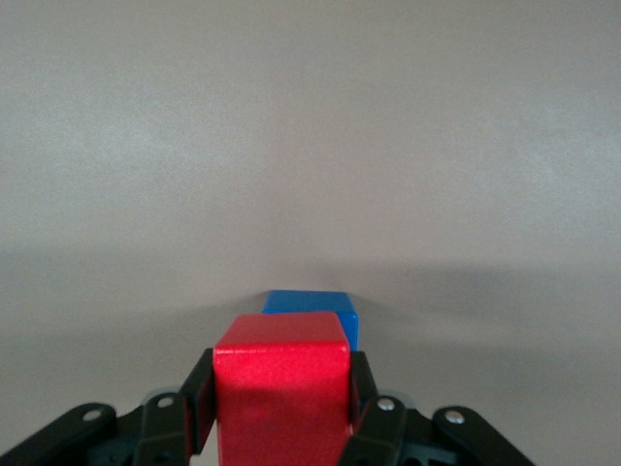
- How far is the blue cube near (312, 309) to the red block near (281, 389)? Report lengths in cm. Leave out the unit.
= 6.3
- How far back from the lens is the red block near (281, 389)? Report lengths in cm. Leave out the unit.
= 14.1
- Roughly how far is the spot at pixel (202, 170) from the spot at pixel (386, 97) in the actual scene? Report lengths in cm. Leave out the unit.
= 11.8
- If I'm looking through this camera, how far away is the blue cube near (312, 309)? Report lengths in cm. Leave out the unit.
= 20.0
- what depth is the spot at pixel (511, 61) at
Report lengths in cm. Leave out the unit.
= 22.2
